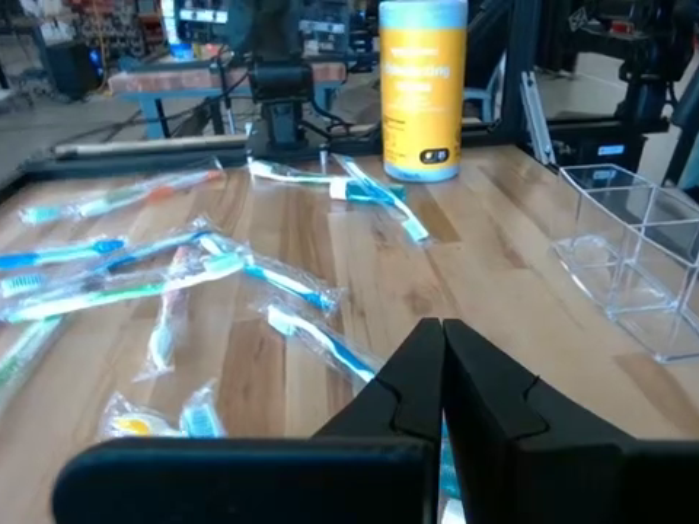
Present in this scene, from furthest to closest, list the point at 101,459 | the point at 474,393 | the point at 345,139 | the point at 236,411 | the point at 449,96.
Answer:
the point at 345,139 → the point at 449,96 → the point at 236,411 → the point at 474,393 → the point at 101,459

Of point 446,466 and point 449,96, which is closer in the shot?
point 446,466

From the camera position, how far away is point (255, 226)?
1.790ft

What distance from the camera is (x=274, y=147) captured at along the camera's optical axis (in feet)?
2.369

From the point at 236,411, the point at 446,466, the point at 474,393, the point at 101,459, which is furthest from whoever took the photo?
the point at 236,411

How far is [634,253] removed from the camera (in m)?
0.427

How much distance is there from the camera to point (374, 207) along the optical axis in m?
0.564

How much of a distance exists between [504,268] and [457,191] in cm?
18.6

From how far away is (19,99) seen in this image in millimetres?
4581

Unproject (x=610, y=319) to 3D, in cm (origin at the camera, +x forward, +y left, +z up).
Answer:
(35.3, -20.6, -4.5)

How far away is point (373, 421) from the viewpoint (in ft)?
0.205

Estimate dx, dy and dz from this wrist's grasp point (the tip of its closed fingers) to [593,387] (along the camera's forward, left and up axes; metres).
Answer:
(0.191, -0.142, -0.064)

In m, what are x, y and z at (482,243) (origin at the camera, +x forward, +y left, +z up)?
(0.469, -0.136, 0.019)

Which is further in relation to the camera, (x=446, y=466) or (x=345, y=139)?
(x=345, y=139)

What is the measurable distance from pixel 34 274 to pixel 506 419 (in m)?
0.533

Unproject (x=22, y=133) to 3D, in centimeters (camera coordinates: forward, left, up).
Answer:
(367.6, 238.5, 94.6)

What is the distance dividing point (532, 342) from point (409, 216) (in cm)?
21.7

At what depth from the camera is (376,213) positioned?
54.8 centimetres

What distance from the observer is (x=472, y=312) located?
37.8cm

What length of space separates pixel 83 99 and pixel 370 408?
16.911ft

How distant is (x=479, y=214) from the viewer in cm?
52.5

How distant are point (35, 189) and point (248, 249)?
410 millimetres

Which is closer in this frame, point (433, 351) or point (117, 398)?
point (433, 351)

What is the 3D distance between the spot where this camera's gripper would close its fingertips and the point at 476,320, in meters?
0.274

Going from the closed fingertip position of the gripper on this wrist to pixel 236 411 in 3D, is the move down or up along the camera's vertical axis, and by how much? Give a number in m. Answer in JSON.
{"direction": "down", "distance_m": 0.078}

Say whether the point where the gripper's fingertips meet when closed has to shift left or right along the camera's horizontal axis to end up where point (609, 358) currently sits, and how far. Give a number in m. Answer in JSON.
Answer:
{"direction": "right", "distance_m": 0.165}

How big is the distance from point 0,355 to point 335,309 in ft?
0.847
